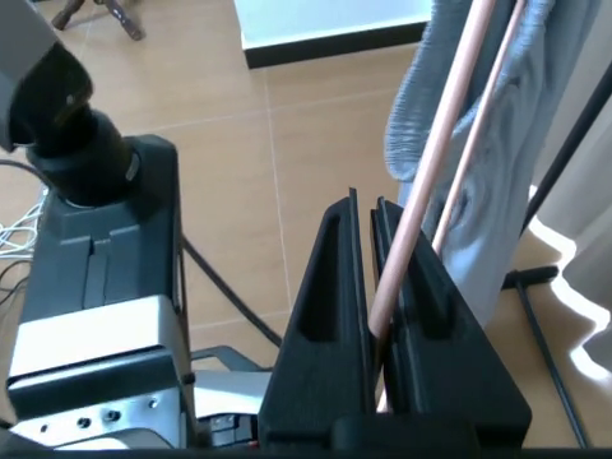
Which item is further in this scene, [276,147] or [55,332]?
[276,147]

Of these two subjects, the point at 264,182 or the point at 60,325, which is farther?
the point at 264,182

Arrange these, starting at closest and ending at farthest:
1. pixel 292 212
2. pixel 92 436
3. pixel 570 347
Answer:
pixel 92 436, pixel 570 347, pixel 292 212

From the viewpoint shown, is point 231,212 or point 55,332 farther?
point 231,212

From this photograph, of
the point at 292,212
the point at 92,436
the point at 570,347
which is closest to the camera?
the point at 92,436

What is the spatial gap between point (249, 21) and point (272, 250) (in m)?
0.964

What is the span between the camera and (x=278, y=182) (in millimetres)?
1403

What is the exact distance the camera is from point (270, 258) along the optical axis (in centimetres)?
124.5

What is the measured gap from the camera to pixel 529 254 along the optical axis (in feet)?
3.528

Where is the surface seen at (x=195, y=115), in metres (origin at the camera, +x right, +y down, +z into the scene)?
(-0.429, -0.448, 1.653)

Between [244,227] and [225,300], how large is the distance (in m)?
0.247

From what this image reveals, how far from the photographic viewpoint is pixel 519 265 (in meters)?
1.075

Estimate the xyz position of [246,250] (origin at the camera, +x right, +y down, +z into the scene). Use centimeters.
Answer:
(-17.7, 6.4, 127.4)

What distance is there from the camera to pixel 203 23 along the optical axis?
1.999m

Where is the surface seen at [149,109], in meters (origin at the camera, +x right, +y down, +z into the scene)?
(-0.629, -0.488, 1.716)

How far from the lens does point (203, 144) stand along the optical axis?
61.45 inches

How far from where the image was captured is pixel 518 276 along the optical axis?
1.051m

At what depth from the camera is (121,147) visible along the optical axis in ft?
1.466

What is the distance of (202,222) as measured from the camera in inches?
53.55

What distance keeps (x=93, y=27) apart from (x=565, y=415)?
2.496 metres

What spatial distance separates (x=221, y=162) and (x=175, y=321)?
1158 mm

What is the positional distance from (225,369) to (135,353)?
520 millimetres

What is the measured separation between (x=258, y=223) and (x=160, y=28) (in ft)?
4.286
